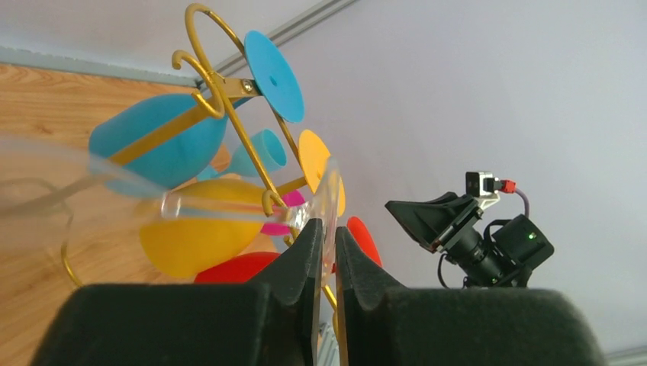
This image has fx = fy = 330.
Q: distance between point x=521, y=234 and point x=450, y=40? (Unit: cm)
Answer:
44.5 cm.
depth from camera for point x=38, y=274
(Unit: cm)
Answer:
35.0 cm.
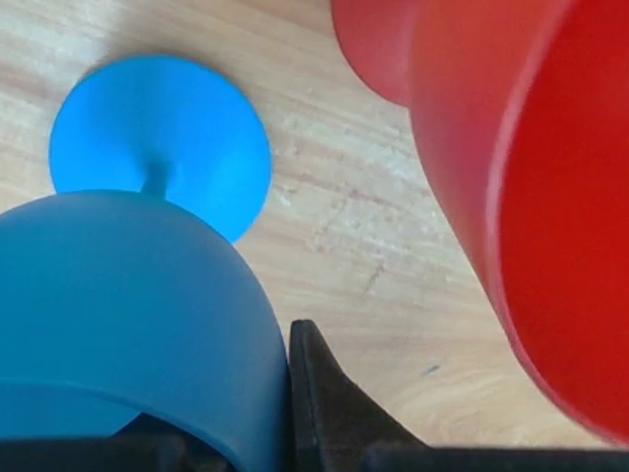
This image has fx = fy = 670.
Q: distance between point x=205, y=291 and point x=500, y=156? (Unit: cm)
Answer:
5.5 cm.
depth from camera for point x=575, y=292
(Unit: cm)
Answer:
10.9 cm.
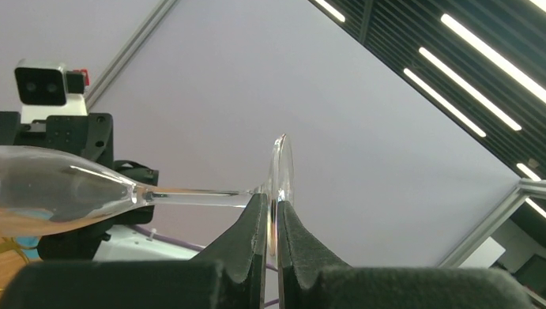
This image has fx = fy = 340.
Q: distance between point x=349, y=254 and point x=509, y=50? (Unit: cm)
Answer:
226.4 cm.
depth from camera for point x=213, y=63
(Unit: cm)
Answer:
94.2 cm.
